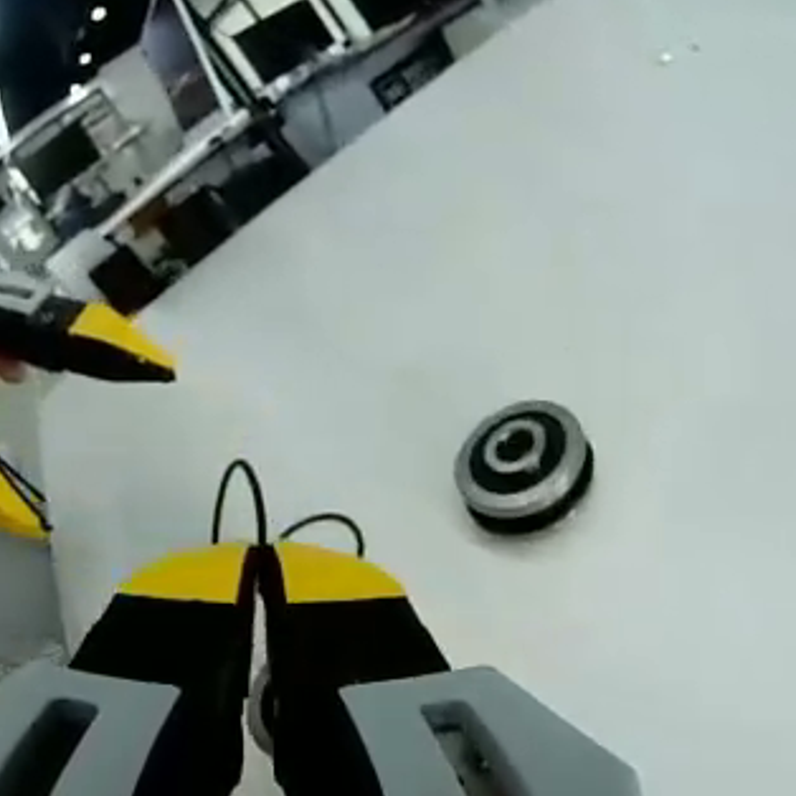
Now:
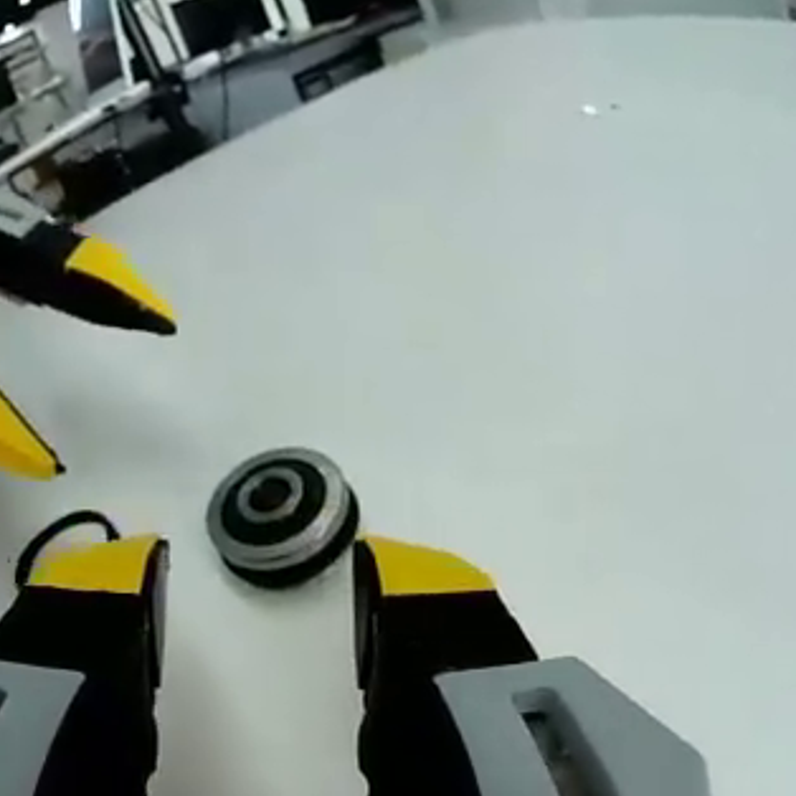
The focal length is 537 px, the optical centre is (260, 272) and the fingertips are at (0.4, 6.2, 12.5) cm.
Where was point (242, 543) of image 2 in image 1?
[487, 501]
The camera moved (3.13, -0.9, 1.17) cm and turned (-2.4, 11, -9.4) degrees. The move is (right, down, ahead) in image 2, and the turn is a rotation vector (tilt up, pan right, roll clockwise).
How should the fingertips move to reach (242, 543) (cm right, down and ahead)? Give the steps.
In image 1: (487, 501)
Lens distortion: too large to triangulate
Depth by eye ≈ 13.2 cm
Right of the camera ≈ -0.5 cm
Down from the camera ≈ 7.3 cm
From the fingertips = (right, down, depth) - fingertips = (-0.5, 7.3, 13.2) - (0.4, 6.2, 12.5) = (-0.9, 1.1, 0.7) cm
If I closed now, would that point be between the fingertips? maybe
